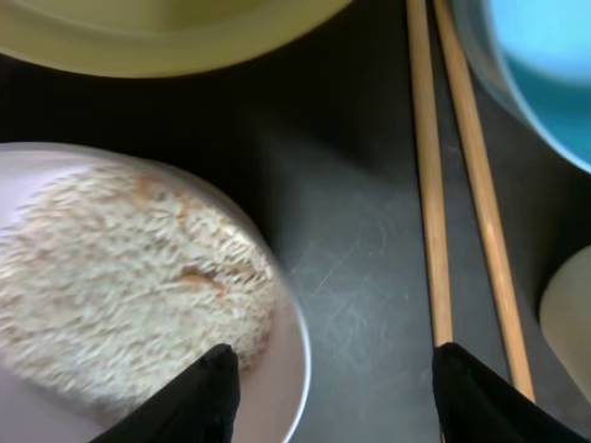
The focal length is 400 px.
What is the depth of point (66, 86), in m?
0.124
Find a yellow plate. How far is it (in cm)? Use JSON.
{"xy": [100, 37], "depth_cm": 11.1}
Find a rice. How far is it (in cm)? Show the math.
Pixel: (127, 281)
Edges: (0, 237), (257, 353)
Size in pixels = sqrt((257 - 0)^2 + (353 - 237)^2) = 282 px
Physical size: about 9.6 cm
Distance = focal length * physical size / size in pixels = 400 * 9.6 / 282 = 13.6 cm
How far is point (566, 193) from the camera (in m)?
0.152
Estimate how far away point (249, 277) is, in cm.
14.4
